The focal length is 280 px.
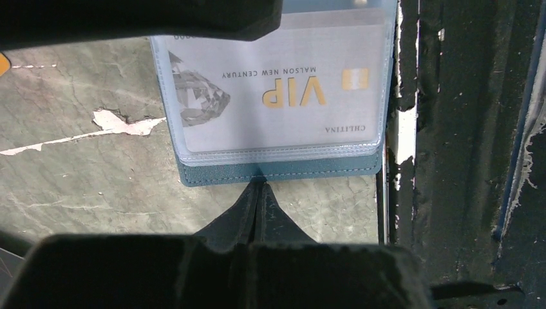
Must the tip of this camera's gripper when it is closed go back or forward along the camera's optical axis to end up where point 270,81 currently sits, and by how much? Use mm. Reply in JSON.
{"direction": "back", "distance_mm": 29}

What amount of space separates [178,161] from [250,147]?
0.036 meters

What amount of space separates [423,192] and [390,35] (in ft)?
0.292

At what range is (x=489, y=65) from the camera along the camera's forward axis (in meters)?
0.126

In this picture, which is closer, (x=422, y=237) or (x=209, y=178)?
(x=209, y=178)

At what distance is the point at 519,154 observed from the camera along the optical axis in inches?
5.58

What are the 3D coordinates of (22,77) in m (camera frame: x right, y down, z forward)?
(-0.114, -0.036, 0.126)

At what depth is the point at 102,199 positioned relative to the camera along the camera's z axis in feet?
0.508

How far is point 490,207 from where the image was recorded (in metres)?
0.159

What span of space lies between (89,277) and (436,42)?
14.5 centimetres

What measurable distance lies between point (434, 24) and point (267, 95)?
78mm

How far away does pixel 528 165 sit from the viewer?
143mm

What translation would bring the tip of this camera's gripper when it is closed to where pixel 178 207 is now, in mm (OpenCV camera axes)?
(-47, 12, 9)

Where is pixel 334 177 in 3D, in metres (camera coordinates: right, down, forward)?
(0.034, 0.012, 0.152)

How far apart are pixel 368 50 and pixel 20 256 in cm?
21.9

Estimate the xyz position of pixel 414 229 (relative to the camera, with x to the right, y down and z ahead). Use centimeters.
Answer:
(8.6, 4.4, 16.7)

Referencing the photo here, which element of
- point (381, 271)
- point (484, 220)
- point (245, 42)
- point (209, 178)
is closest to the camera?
point (381, 271)

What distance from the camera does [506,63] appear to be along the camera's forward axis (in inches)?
4.94

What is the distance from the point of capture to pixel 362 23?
0.371 ft

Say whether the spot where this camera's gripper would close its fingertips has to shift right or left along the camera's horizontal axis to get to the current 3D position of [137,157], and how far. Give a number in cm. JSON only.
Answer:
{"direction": "left", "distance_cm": 6.4}

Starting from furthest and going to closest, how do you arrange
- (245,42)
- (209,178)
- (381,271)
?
(209,178)
(245,42)
(381,271)

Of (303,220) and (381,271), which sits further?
(303,220)

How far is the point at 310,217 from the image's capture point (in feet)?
0.535

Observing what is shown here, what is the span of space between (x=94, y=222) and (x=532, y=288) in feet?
0.931

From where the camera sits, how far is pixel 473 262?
177 mm

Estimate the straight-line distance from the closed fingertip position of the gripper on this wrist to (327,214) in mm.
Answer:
44

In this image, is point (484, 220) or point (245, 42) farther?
point (484, 220)
